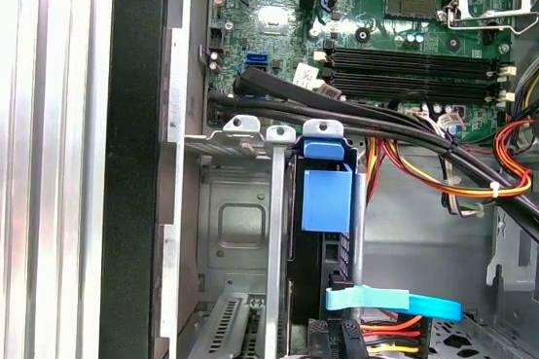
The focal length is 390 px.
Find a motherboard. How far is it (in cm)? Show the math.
Position in the image: (346, 11)
Opposite edges: (208, 36), (511, 44)
Span in pixels = √((511 - 208)² + (44 - 36)²) = 303 px
Actual span ≈ 24.6 cm
Distance from the camera = focal length × actual span / span in pixels = 390 × 24.6 / 303 = 31.7 cm
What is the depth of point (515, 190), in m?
0.229
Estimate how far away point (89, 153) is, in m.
0.308
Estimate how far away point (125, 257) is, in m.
0.142
